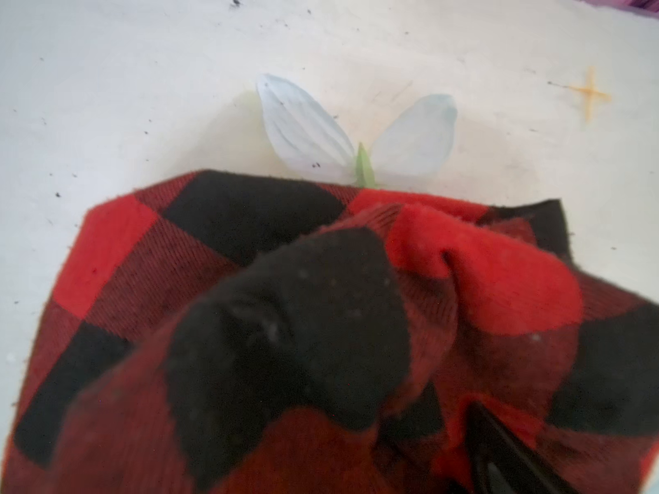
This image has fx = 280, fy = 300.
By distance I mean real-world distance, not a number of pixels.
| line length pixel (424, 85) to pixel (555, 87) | 8.0 cm. |
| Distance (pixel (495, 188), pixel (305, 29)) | 12.8 cm. |
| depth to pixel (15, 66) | 13.1 cm. |
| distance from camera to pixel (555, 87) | 16.0 cm. |
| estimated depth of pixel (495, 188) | 15.2 cm. |
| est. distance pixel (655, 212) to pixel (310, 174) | 21.1 cm. |
